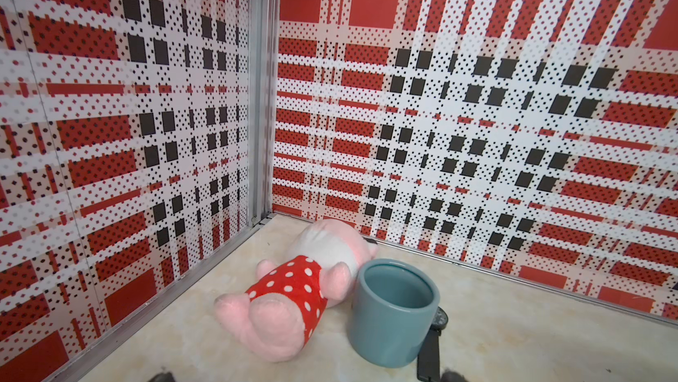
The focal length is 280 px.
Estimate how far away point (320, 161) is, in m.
0.527
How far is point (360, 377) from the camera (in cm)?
26.0
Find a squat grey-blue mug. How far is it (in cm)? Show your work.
Location: (378, 335)
Opposite edges: (353, 301), (429, 326)
Apparent size = √((429 - 353)² + (326 - 301)²) = 80 px
Actual size ≈ 7.1 cm
Depth = focal length · actual size / apparent size = 280 · 7.1 / 80 = 24.9 cm
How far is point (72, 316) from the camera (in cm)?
28.3
